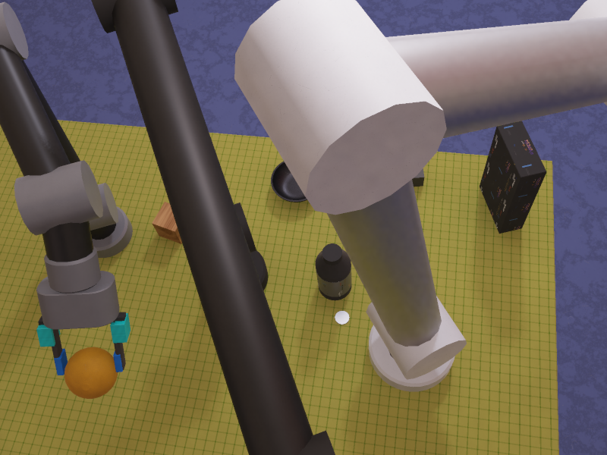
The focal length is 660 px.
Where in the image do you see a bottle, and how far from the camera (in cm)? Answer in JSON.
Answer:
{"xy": [334, 272], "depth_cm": 99.2}

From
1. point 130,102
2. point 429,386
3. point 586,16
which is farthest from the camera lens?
point 130,102

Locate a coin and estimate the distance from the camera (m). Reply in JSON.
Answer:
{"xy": [341, 317], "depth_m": 1.054}

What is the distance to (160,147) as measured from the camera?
0.632 m

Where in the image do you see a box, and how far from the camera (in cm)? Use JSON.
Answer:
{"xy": [511, 177], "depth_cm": 98.9}

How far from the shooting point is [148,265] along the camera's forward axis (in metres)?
1.129

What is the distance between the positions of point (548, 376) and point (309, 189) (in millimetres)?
735

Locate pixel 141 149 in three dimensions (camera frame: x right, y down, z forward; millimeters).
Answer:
(-306, -148, 1249)

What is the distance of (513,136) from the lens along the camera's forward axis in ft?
3.249

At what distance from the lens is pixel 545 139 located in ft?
7.531

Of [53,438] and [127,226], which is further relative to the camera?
[127,226]

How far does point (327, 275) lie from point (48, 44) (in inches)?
86.04

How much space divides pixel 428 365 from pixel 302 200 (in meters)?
0.370

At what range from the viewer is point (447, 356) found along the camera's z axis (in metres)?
0.923

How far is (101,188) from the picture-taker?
1.059 m

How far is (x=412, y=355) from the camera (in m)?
0.875

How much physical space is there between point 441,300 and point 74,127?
772 mm

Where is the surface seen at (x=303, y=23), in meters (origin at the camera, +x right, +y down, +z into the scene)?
(0.000, -0.123, 0.400)

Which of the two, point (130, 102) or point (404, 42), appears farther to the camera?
point (130, 102)

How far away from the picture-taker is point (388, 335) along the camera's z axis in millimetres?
906
